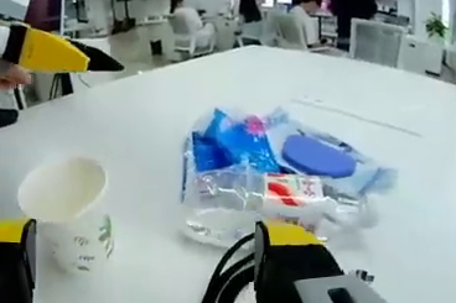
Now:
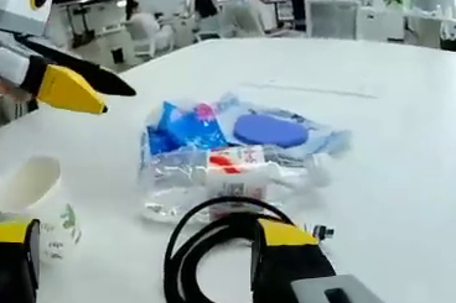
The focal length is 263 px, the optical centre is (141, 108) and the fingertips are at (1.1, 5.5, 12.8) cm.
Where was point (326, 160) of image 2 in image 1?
[376, 201]
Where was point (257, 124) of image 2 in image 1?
[305, 147]
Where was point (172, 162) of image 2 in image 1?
[227, 183]
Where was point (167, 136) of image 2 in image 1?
[216, 147]
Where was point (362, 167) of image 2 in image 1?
[404, 211]
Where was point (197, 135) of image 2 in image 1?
[246, 150]
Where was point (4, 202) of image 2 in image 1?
[38, 205]
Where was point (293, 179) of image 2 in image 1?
[343, 216]
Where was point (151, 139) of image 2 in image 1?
[196, 146]
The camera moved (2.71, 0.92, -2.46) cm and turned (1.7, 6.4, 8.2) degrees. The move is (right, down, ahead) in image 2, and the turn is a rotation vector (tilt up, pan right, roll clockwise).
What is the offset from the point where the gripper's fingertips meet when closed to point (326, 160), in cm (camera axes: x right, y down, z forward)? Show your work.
Same point in image 1: (376, 201)
Lens distortion: too large to triangulate
Depth ~ 18.7 cm
Right of the camera ~ 16.4 cm
Down from the camera ~ 4.7 cm
Offset = (right, down, depth) - fingertips = (16.4, 4.7, 18.7) - (1.1, 5.5, 12.8) = (15.3, -0.8, 5.9) cm
Is that point where the fingertips would close? no
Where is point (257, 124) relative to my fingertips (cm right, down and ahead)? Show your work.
Same point in image 1: (305, 147)
Lens distortion: too large to triangulate
Depth ~ 33.3 cm
Right of the camera ~ 15.8 cm
Down from the camera ~ 2.2 cm
Offset = (right, down, depth) - fingertips = (15.8, 2.2, 33.3) - (1.1, 5.5, 12.8) = (14.7, -3.3, 20.5) cm
Is that point where the fingertips would close? no
